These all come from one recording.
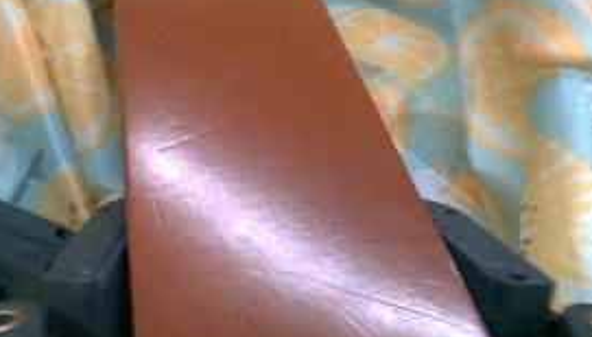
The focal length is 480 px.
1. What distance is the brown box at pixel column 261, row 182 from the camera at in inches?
3.2in
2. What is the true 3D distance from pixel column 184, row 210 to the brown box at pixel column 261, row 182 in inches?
0.6in
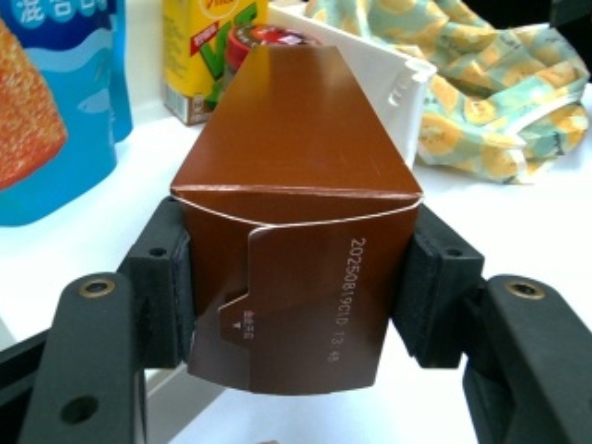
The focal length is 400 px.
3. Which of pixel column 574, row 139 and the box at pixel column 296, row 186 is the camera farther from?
pixel column 574, row 139
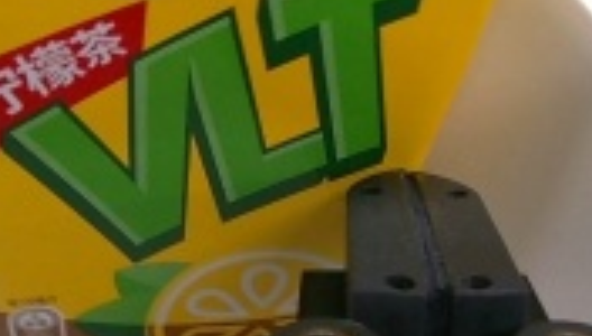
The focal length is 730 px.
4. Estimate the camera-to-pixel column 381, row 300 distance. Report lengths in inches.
3.0in
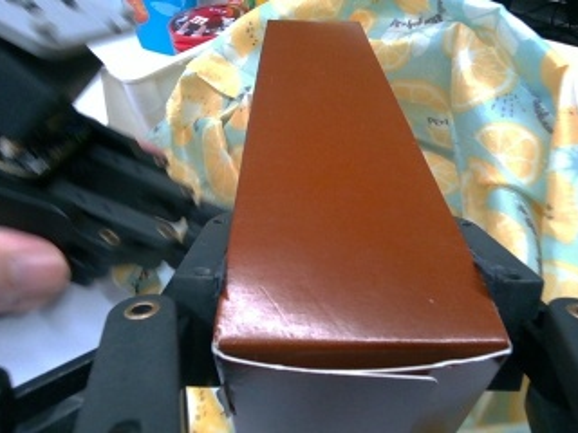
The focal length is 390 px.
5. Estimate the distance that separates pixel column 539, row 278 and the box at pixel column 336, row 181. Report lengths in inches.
1.8in
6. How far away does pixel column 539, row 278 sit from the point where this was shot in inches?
2.7in
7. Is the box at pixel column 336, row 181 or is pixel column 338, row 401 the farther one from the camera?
the box at pixel column 336, row 181
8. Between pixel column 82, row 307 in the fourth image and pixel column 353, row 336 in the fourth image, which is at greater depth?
pixel column 82, row 307 in the fourth image
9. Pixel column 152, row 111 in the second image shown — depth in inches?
12.2in
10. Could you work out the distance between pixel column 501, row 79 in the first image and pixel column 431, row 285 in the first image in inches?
2.9in
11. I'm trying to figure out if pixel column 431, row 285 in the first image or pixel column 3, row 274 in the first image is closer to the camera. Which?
pixel column 431, row 285 in the first image
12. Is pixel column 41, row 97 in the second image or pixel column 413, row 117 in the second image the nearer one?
pixel column 41, row 97 in the second image
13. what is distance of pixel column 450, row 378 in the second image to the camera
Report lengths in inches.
7.2in
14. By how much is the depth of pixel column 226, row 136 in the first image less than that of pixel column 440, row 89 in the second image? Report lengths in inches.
8.9in
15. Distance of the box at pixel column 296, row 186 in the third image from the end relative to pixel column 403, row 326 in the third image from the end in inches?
1.6in
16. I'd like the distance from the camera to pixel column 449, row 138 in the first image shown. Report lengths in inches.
6.1in
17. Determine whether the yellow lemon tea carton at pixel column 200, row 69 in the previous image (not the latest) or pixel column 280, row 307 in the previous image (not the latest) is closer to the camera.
the yellow lemon tea carton at pixel column 200, row 69 in the previous image (not the latest)
